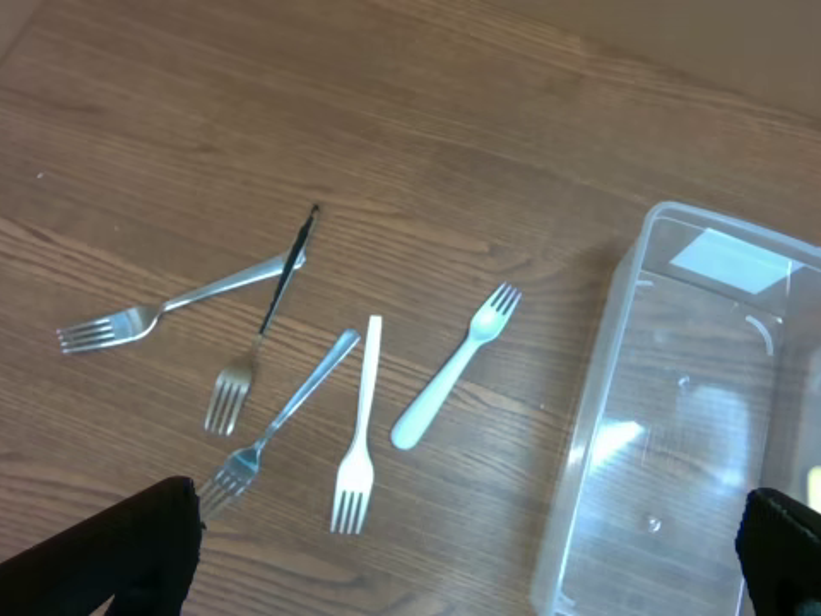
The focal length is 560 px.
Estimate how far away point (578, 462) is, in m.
0.41
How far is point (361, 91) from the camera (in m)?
0.52
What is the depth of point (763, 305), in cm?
48.7
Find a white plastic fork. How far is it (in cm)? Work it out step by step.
Location: (358, 471)
Edge pixels: (347, 532), (379, 317)
Apparent size = √((379 - 347)² + (532 - 317)²) = 217 px
Real size ≈ 16.7 cm
Depth = focal length · real size / apparent size = 560 · 16.7 / 217 = 43.1 cm
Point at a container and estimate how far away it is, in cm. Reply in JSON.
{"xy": [727, 399], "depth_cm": 47.2}
